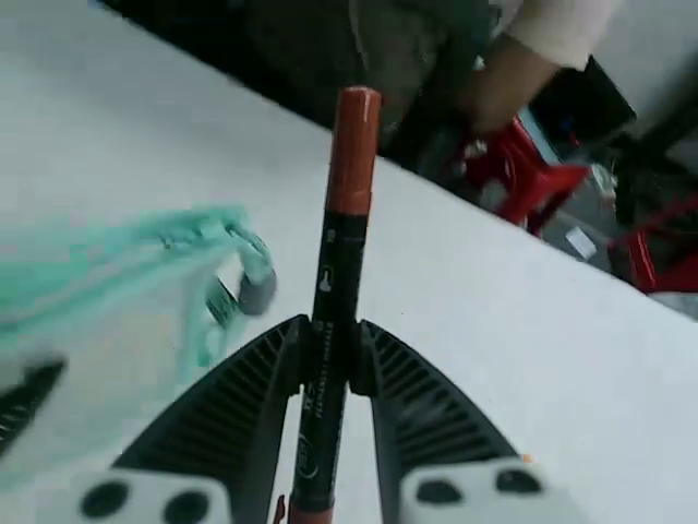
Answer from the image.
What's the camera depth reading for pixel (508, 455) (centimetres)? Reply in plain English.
Roughly 8.6 centimeters from the viewpoint.

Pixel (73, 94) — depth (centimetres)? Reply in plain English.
That's 42.3 centimeters.

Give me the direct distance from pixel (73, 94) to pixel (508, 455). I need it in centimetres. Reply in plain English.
Roughly 46.8 centimeters.

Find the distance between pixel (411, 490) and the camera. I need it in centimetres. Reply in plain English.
The depth is 7.9 centimeters.

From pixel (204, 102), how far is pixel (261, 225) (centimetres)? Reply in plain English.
About 14.0 centimeters apart.

